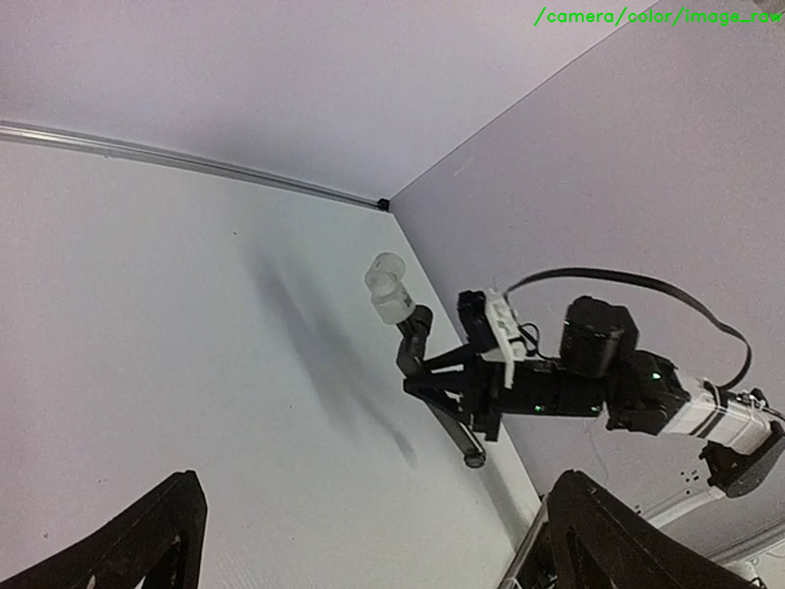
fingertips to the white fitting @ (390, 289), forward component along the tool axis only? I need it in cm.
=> 33.4 centimetres.
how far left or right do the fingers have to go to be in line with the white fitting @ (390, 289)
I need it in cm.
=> Right by 0.7 centimetres.
